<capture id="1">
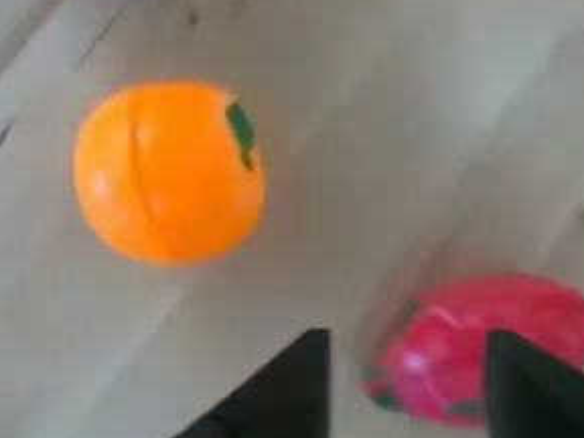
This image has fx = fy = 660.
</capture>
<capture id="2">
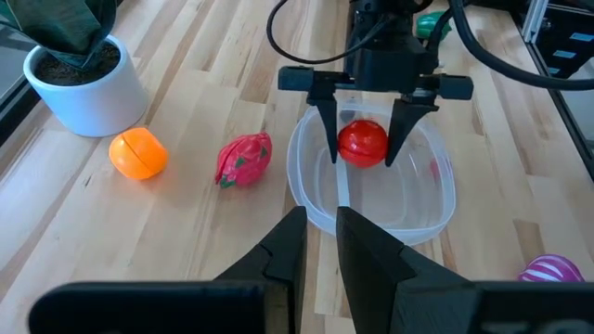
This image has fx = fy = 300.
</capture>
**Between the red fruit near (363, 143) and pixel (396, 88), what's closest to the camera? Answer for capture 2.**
pixel (396, 88)

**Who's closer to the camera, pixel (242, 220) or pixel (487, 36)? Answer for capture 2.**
pixel (242, 220)

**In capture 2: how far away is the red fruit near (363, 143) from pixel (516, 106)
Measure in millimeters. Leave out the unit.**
312

